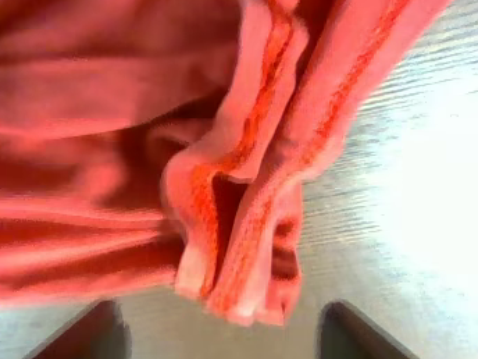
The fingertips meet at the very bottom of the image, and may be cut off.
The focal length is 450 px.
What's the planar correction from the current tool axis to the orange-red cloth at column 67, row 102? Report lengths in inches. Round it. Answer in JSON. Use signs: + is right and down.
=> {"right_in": -2, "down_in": -1}
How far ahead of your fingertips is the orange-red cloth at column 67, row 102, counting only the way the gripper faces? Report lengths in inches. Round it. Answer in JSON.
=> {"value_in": 3}
